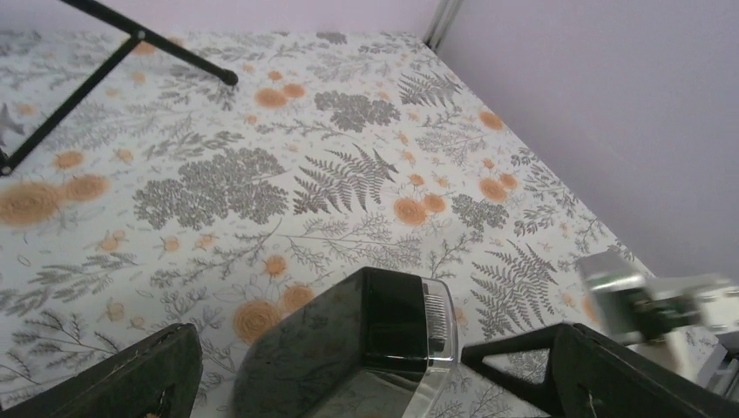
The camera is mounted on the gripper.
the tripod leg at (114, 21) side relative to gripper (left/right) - Left.
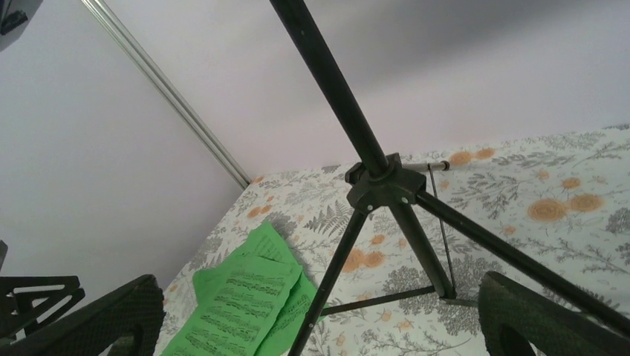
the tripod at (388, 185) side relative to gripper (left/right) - Right.
